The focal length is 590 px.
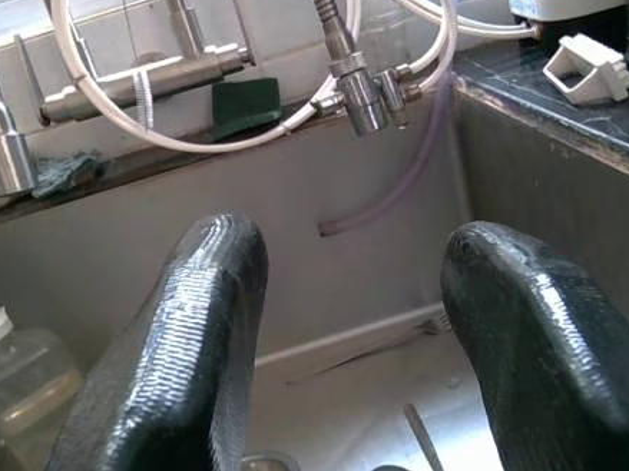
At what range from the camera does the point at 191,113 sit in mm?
505

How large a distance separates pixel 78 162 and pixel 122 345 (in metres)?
0.463

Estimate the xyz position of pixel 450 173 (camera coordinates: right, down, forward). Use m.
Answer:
(0.121, -0.056, 0.504)

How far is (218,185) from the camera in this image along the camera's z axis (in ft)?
1.600

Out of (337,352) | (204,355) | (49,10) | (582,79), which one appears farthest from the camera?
(337,352)

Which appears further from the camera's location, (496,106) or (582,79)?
(496,106)

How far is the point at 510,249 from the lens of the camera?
0.263 feet

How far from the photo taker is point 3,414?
1.520 ft

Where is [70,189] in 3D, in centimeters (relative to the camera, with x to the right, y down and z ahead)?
(-20.6, -3.9, 47.9)

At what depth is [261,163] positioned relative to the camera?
484 mm

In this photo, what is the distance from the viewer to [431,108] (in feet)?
1.548

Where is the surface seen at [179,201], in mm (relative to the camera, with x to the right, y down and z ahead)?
(-116, -30, 490)

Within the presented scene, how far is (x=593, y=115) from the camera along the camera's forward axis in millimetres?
299

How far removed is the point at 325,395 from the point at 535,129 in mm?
294

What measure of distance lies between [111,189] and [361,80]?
244mm

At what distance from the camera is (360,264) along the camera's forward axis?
1.749 feet

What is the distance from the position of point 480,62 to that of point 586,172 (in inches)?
8.26

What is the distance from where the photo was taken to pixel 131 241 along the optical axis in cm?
50.0

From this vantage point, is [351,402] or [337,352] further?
[337,352]

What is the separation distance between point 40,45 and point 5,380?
0.279 metres

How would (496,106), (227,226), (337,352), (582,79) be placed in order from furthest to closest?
1. (337,352)
2. (496,106)
3. (582,79)
4. (227,226)

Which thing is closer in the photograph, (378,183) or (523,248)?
(523,248)
